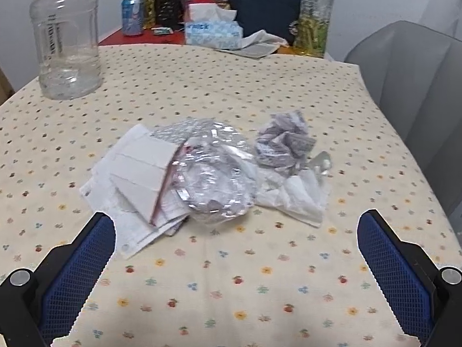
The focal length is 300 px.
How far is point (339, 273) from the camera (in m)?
0.229
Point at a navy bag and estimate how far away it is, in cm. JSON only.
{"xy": [265, 4], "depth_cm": 77.1}
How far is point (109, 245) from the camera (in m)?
0.103
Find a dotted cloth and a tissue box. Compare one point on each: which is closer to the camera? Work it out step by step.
Dotted cloth: pixel (258, 330), depth ≈ 18.2 cm
Tissue box: pixel (225, 35), depth ≈ 70.0 cm
Comparison: 18.2 < 70.0
Answer: dotted cloth
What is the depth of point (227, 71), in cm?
61.0
